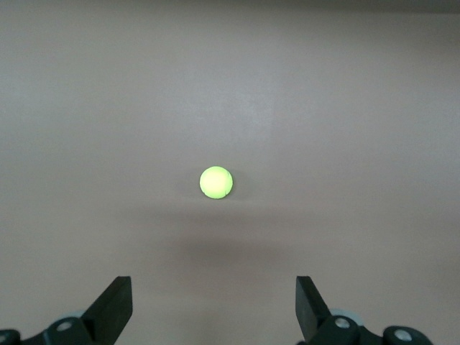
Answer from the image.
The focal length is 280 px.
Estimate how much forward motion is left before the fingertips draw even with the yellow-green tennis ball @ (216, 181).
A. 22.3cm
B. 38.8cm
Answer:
B
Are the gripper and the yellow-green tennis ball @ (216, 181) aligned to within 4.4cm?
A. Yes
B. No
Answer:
A
